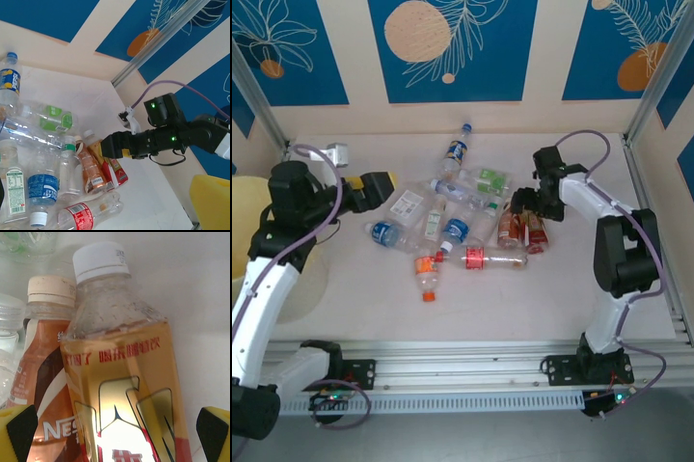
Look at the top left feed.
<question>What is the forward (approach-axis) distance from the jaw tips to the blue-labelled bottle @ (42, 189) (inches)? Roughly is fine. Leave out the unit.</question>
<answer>8</answer>
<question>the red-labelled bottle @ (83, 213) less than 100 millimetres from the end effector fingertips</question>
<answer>no</answer>
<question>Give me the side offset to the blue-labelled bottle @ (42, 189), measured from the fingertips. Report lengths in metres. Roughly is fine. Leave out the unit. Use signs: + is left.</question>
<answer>+0.10</answer>
